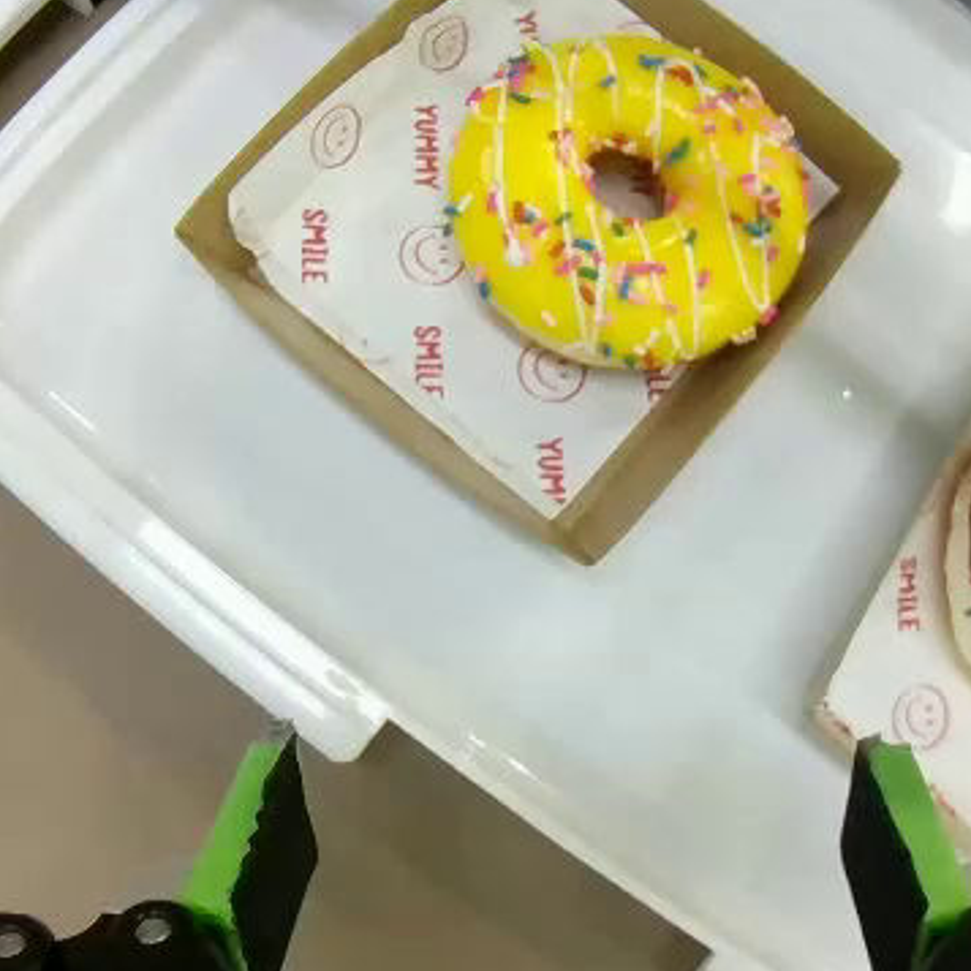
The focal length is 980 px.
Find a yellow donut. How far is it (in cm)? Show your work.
Position in the image: (613, 292)
Opposite edges: (448, 182), (805, 220)
Span in the image = √((805 - 448)² + (220 - 182)²) = 359 px
Actual span ≈ 9.0 cm
Distance from the camera = focal length × actual span / span in the image = 980 × 9.0 / 359 = 24.6 cm
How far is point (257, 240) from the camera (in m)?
0.25
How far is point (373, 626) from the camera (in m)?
0.24
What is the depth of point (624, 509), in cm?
24.0
